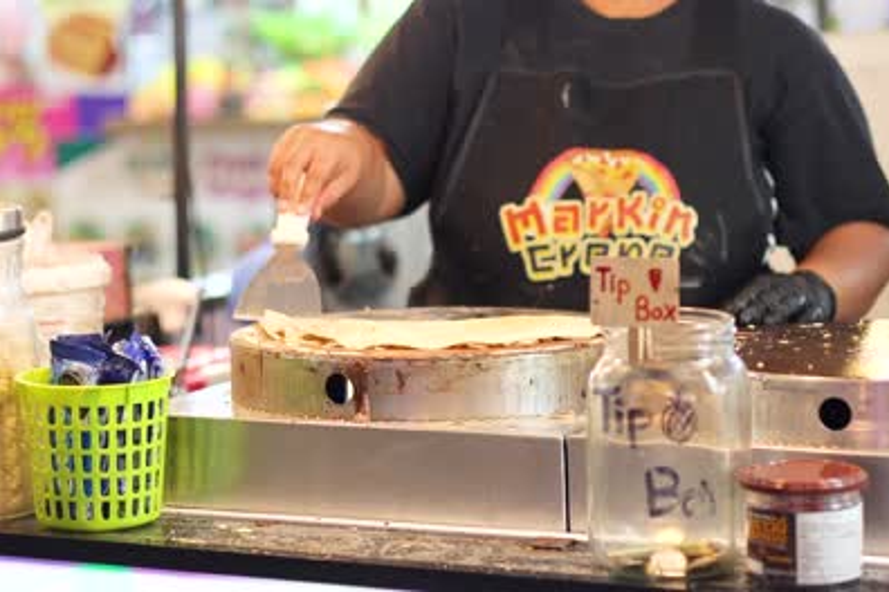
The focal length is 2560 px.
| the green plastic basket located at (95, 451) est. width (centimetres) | 13.2 |
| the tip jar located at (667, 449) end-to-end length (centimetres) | 22.7 |
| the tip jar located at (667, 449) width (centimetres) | 13.2 |
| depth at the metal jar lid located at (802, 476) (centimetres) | 210.9 |
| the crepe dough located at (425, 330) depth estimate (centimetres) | 250.2 |
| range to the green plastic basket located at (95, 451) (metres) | 2.322 |
